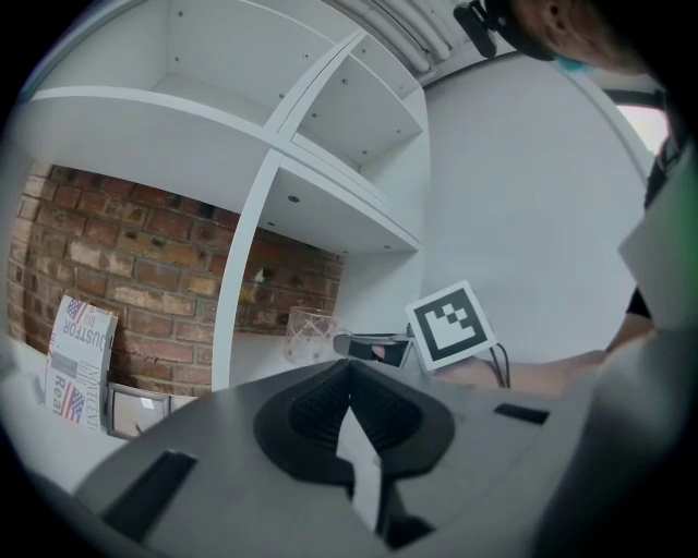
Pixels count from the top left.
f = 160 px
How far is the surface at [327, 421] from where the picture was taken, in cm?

7.5 centimeters.

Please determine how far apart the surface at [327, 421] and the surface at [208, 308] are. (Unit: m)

0.416 meters.

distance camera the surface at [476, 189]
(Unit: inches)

20.7 inches.

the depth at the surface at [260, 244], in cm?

39.9 centimeters.

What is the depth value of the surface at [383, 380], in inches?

3.1 inches.

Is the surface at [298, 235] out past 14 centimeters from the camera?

Yes.

